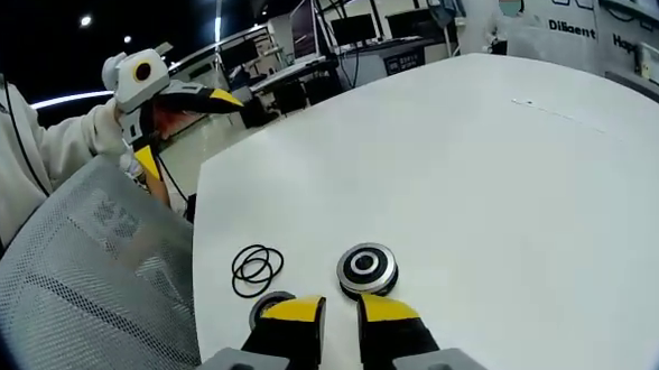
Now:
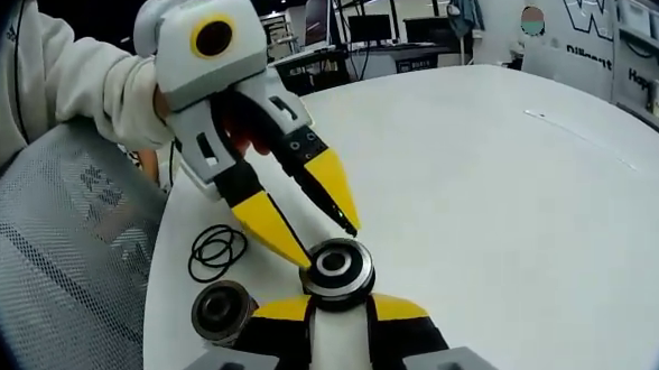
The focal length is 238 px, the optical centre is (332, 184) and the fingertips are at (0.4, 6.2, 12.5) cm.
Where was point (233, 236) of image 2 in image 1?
[269, 253]
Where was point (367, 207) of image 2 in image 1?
[380, 214]
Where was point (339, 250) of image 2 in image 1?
[367, 253]
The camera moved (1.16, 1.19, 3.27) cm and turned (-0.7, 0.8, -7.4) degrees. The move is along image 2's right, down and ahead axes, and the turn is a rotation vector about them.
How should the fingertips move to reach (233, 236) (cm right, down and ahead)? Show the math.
In image 1: (269, 253)
Lens distortion: too large to triangulate
Depth ≈ 18.9 cm
Right of the camera ≈ -8.5 cm
Down from the camera ≈ 4.5 cm
From the fingertips = (right, down, depth) - fingertips = (-8.5, 4.5, 18.9) - (0.4, 6.2, 12.5) = (-8.9, -1.7, 6.4) cm
Between the fingers? no
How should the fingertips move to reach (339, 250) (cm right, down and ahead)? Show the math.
In image 1: (367, 253)
Lens distortion: small
Without the rotation = (367, 253) rotated by (0.7, -0.8, 7.4) degrees = (355, 253)
Disparity in x = 355 - 339 = 16 px
Pixels from centre = 355 - 332 = 23 px
Depth = (focal length · move right - pixels from centre · move ahead) / disparity = (238 · 1.16 - 23 · 3.27) / 16 = (276.08 - 75.21) / 16 = 200.87 / 16 = 12.6 cm
Right of the camera = (x - centre x) · depth / focal length = (339 - 332) · 12.6 / 238 = 0.4 cm
Down from the camera = (y - centre y) · depth / focal length = (250 - 184) · 12.6 / 238 = 3.5 cm
From the fingertips = (right, down, depth) - fingertips = (0.4, 3.5, 12.6) - (0.4, 6.2, 12.5) = (0.0, -2.7, 0.1) cm
Between the fingers? no
